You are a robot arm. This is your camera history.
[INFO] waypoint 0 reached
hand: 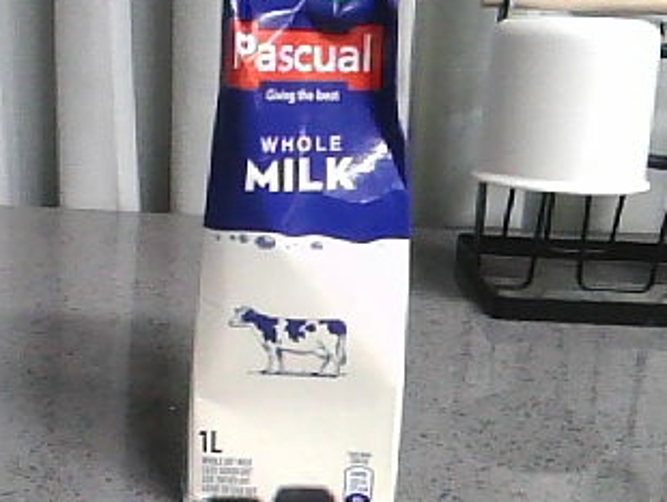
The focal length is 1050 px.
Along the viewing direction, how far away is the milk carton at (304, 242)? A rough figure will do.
Approximately 0.33 m.
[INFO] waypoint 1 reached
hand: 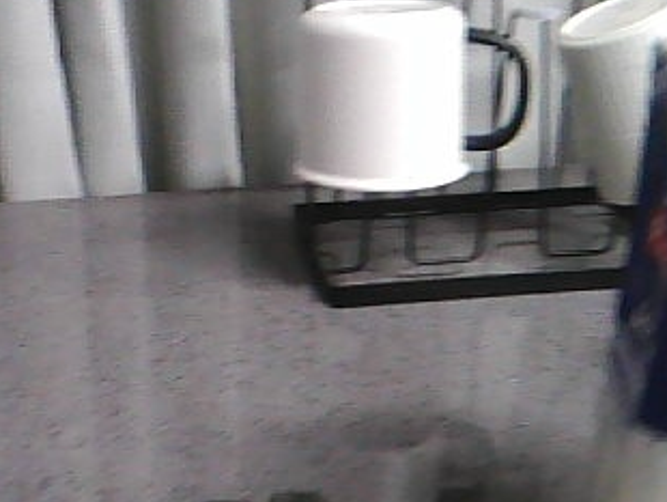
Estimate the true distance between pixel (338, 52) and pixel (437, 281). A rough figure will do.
Approximately 0.15 m.
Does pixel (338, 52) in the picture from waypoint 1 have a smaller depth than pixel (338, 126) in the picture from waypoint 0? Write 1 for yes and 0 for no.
0
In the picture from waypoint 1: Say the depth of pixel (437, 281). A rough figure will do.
Approximately 0.60 m.
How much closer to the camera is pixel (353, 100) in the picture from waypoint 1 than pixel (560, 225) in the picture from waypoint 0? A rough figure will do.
0.17 m.
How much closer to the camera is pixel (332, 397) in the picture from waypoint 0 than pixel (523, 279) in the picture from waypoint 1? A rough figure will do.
0.26 m.
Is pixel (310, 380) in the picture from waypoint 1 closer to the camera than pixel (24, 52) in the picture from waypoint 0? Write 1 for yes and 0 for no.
1
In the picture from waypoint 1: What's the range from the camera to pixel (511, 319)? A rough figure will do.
Approximately 0.58 m.
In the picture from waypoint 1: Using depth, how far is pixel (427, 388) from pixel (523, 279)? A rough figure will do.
Approximately 0.13 m.
